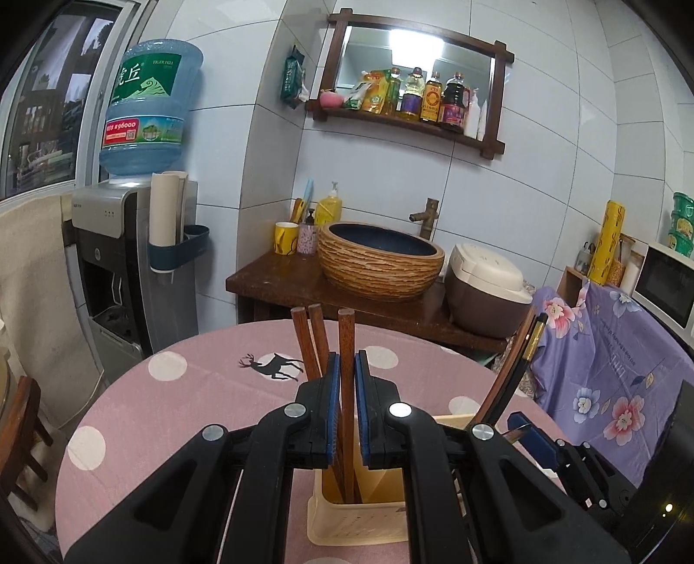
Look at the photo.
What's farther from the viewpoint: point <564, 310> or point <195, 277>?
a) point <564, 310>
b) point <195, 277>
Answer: b
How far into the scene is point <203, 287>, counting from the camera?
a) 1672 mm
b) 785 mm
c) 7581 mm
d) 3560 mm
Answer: b
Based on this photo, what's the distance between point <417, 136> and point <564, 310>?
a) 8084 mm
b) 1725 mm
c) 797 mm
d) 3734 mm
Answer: c
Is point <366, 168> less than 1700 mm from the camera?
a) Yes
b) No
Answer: a
